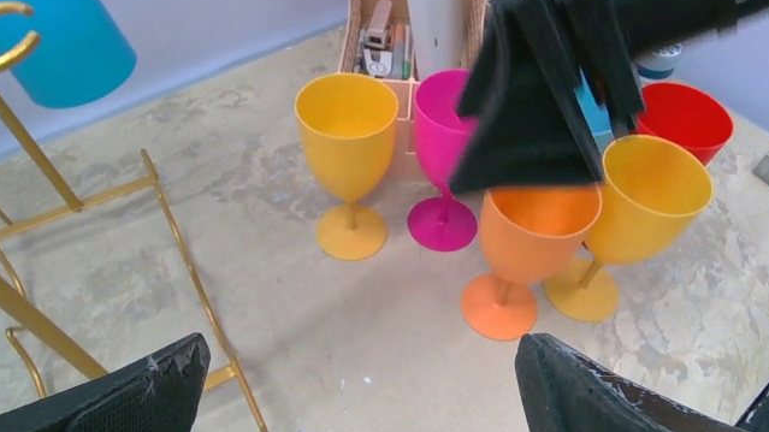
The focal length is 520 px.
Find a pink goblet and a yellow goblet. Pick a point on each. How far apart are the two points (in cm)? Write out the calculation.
Pink goblet: at (439, 220), depth: about 55.5 cm
Yellow goblet: at (348, 106), depth: about 45.4 cm
Offset across the image: about 12.8 cm
Depth offset = 55.5 - 45.4 = 10.1 cm
Distance = sqrt(offset across the image^2 + depth offset^2) = sqrt(12.8^2 + 10.1^2) = 16.3 cm
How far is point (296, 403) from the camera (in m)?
0.439
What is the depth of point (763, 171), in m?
0.622
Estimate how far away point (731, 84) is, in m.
0.731
